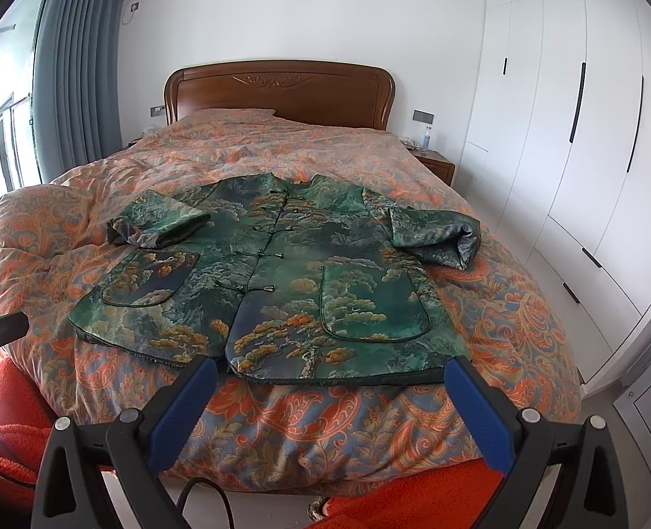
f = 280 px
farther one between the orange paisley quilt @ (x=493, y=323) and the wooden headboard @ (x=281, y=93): The wooden headboard.
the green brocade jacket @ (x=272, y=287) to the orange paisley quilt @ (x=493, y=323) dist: 353 mm.
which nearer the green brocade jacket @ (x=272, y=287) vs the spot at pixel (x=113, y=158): The green brocade jacket @ (x=272, y=287).
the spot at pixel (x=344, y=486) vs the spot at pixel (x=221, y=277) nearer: The spot at pixel (x=344, y=486).
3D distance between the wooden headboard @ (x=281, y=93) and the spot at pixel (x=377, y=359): 2176 mm.
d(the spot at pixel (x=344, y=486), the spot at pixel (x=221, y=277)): 340 mm.
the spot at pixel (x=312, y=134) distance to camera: 1571 mm.
